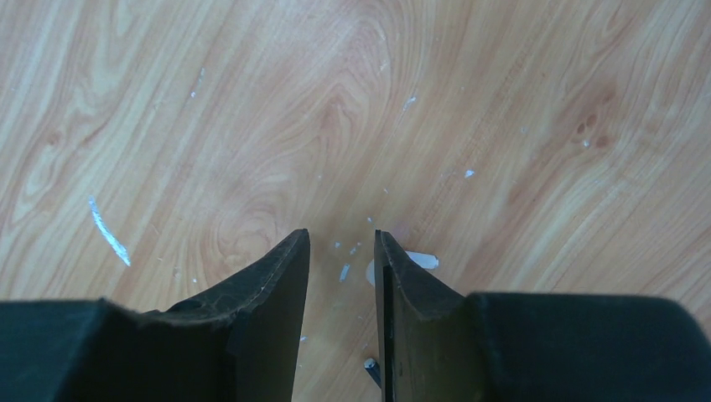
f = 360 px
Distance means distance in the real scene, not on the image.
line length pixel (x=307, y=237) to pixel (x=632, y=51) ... 15.4 cm
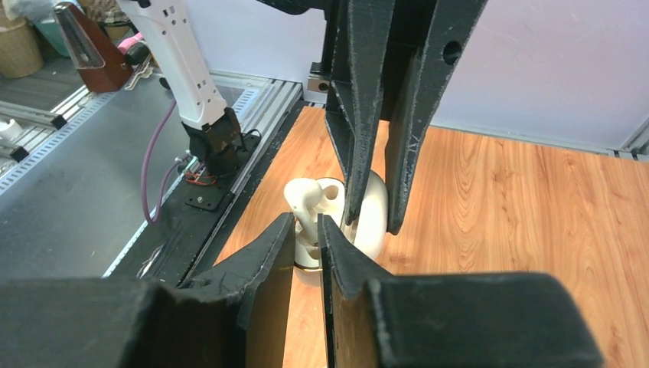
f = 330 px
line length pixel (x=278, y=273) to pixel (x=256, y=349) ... 3.3 cm
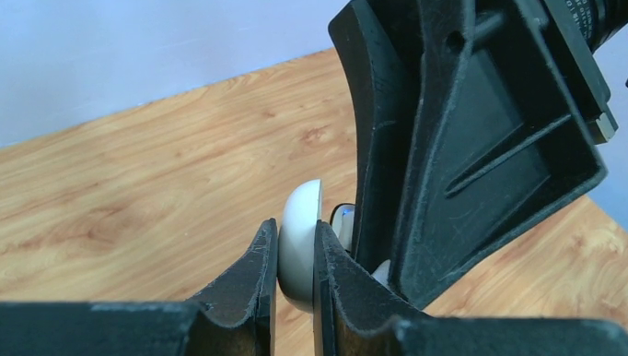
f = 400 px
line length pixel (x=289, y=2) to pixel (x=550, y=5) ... 49.8 cm
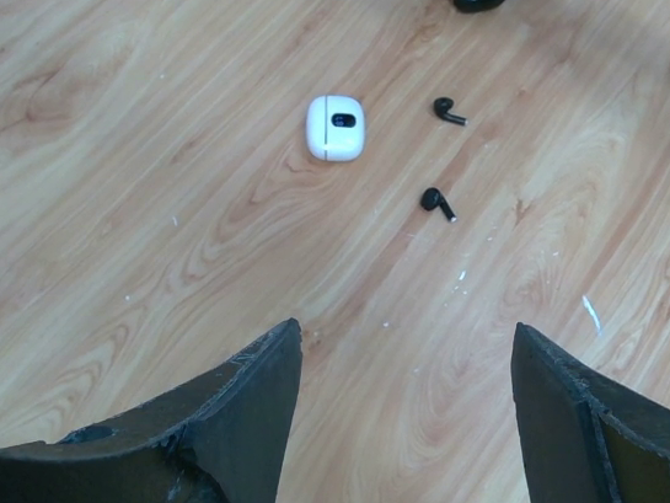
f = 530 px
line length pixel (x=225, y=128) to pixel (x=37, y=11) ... 18.5 cm
